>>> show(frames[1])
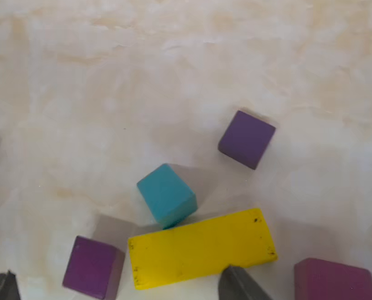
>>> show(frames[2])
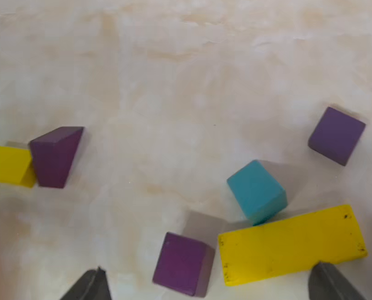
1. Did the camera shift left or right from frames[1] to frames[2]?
left
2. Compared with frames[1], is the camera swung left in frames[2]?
yes
